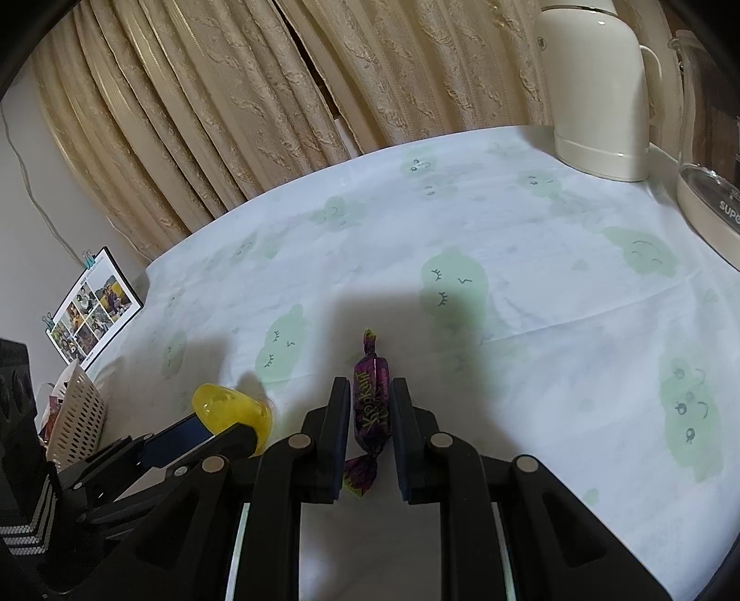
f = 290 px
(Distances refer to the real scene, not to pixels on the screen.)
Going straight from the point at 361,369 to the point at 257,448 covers 7 cm.
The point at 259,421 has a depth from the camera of 14 cm.
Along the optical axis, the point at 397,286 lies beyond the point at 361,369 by 5 cm.
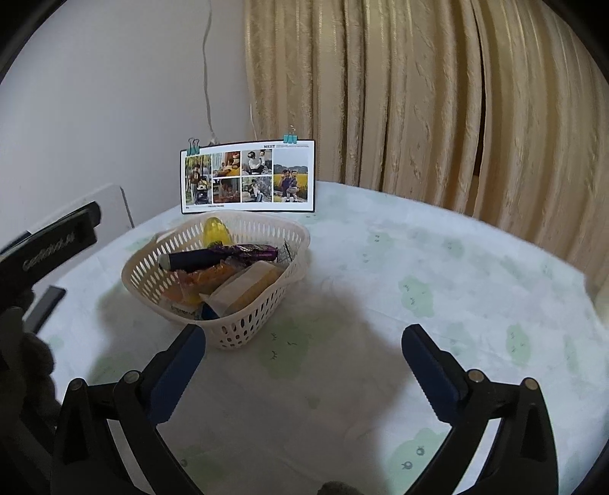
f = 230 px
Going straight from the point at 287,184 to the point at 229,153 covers 14 cm.
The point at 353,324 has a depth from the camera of 22 cm.
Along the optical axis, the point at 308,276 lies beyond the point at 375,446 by 17 cm.
